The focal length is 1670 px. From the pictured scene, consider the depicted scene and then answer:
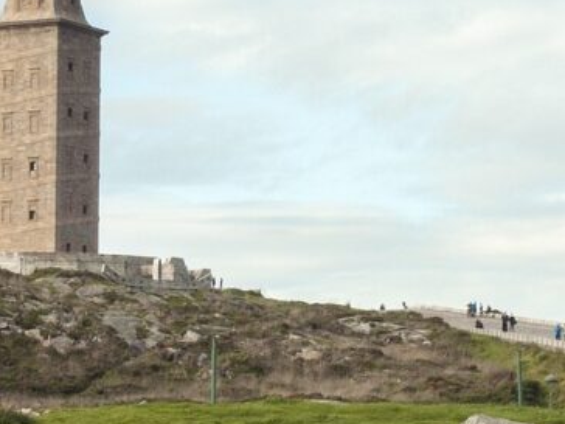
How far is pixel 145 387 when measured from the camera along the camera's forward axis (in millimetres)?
66152

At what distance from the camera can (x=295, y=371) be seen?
69775 millimetres

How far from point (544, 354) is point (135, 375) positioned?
18.8m

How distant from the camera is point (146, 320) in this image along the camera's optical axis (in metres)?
80.7

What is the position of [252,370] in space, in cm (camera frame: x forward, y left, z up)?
(6987, 123, -653)

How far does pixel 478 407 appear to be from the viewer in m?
48.7

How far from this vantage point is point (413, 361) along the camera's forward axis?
244ft

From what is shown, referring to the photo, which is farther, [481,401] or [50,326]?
[50,326]

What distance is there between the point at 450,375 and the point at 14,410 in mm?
25629

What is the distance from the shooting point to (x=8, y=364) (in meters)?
69.8

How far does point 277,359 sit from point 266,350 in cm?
270

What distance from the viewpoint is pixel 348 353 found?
75839 millimetres

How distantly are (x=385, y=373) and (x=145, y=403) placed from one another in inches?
714

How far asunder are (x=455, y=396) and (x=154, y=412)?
739 inches

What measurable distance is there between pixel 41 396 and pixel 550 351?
23.8 meters

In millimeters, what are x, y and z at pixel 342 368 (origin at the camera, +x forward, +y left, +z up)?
(71491, -2560, -6647)

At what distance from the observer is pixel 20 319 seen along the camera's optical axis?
3010 inches

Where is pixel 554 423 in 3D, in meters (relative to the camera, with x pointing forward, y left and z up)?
(41.91, -6.83, -5.28)

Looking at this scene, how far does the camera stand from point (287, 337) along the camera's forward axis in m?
80.0
